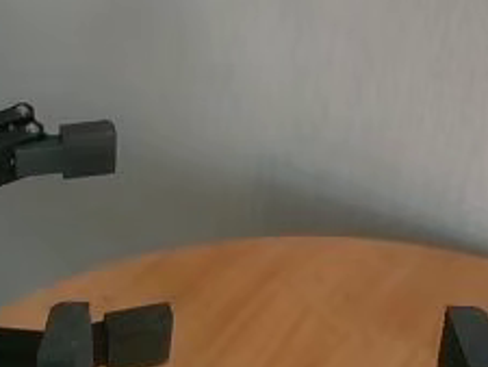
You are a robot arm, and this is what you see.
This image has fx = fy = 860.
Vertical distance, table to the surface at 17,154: 22 centimetres.
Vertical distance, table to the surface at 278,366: 0 centimetres.
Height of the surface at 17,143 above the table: 23 centimetres.
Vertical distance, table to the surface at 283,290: 0 centimetres.
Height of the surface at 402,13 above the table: 15 centimetres.
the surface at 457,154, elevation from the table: 5 centimetres.
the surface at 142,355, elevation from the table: 20 centimetres.
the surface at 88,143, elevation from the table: 23 centimetres.
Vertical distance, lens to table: 36 centimetres.
